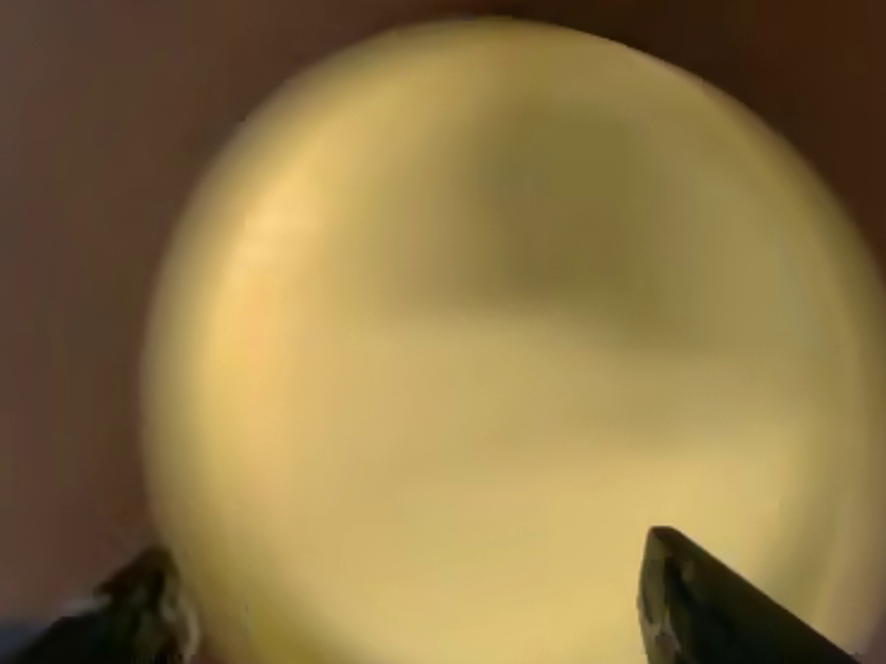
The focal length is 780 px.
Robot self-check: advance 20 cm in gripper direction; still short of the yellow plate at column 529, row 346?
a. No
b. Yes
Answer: a. No
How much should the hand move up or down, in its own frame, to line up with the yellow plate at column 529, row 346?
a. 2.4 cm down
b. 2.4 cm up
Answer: a. 2.4 cm down
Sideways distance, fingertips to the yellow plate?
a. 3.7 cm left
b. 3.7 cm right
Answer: b. 3.7 cm right
